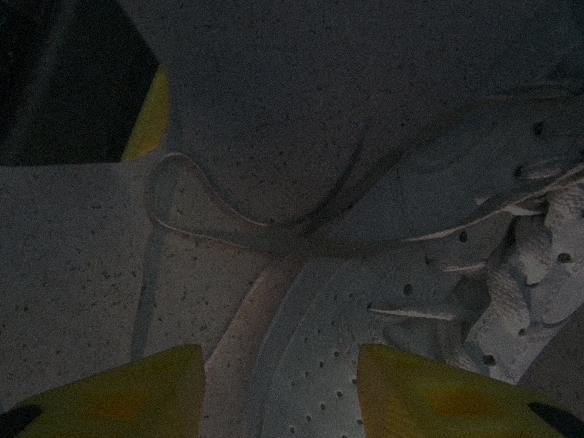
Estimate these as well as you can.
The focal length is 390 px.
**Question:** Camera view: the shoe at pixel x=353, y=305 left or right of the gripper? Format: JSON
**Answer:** {"result": "right"}

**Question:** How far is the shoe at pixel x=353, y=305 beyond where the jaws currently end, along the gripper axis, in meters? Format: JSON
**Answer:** {"result_m": 0.046}

